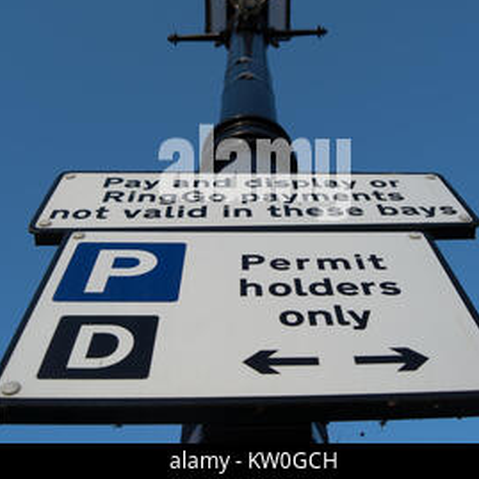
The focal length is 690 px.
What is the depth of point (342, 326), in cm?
60.0
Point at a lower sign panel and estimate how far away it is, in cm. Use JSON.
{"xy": [248, 332], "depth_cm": 59.2}
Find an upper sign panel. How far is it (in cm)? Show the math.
Pixel: (251, 202)
Endpoints: (41, 205), (469, 209)
Apparent span = √((469 − 41)² + (209 − 205)²) = 428 px
True span ≈ 50.5 cm
Distance from the camera = focal length × true span ÷ apparent span = 690 × 50.5 ÷ 428 = 81.4 cm
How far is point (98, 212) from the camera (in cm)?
79.1
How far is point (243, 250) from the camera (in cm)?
71.1
